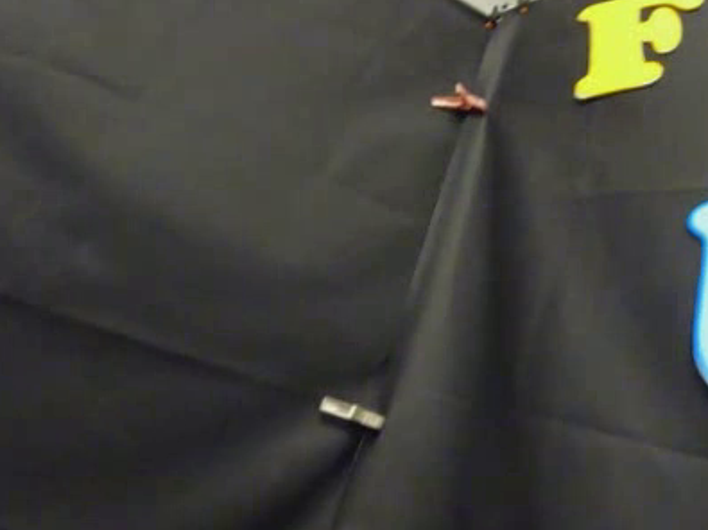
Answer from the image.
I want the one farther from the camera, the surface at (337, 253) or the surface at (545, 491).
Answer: The surface at (337, 253).
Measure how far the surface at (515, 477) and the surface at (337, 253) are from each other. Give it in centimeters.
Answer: 52.7 cm.
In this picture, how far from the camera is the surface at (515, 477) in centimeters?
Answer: 82.7 cm.
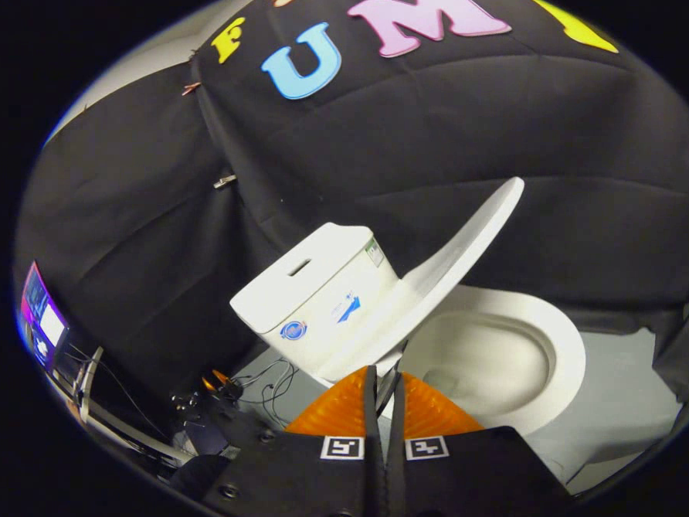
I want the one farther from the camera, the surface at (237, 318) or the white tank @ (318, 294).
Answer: The surface at (237, 318).
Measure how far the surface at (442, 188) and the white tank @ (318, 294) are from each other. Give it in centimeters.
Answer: 47.8 cm.
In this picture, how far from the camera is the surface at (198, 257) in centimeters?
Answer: 109.3 cm.
